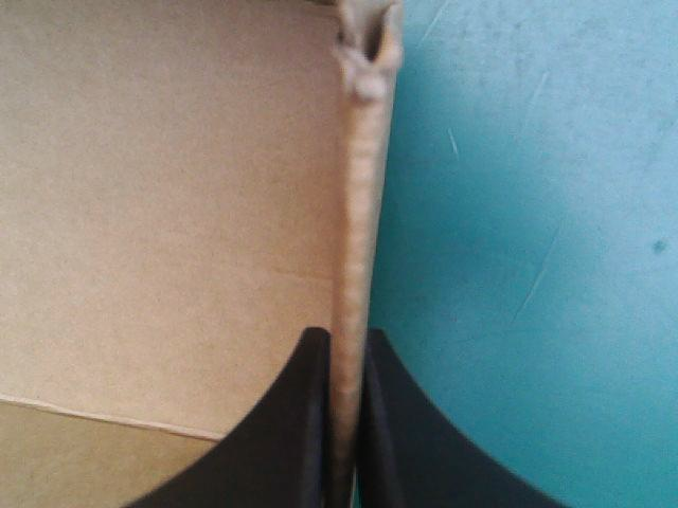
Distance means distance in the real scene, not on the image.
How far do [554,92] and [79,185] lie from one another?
0.178m

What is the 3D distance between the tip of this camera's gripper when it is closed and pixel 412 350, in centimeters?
8.1

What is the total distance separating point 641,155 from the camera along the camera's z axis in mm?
165

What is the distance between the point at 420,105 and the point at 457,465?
0.438ft

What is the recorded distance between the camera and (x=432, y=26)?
174mm

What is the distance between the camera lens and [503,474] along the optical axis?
2.67 inches

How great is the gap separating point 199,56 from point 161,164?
43mm

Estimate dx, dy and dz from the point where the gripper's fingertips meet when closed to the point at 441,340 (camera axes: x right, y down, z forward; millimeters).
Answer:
(37, 9, 71)

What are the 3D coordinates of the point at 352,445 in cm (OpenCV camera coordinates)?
(0.3, 4.1, 10.1)

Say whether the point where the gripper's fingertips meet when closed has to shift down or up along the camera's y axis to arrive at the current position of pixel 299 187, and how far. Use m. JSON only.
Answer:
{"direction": "up", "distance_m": 0.047}

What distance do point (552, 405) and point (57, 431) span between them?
0.212m

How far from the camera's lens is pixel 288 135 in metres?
0.186

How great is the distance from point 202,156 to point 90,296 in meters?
0.083

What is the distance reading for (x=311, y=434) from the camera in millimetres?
77

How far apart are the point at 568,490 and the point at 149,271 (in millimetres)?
180

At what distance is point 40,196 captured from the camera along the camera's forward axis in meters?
0.213

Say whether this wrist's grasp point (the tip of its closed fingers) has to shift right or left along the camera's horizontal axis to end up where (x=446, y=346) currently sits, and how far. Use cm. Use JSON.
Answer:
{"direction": "right", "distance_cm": 3.9}

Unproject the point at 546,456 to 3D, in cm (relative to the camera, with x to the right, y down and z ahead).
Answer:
(7.6, 8.3, 19.1)

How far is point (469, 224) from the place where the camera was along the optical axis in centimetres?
18.3

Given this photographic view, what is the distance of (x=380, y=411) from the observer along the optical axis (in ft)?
0.277

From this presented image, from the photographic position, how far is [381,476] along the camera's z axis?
0.067 meters

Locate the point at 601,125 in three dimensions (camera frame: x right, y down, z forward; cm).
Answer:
(8.3, -3.3, 16.6)
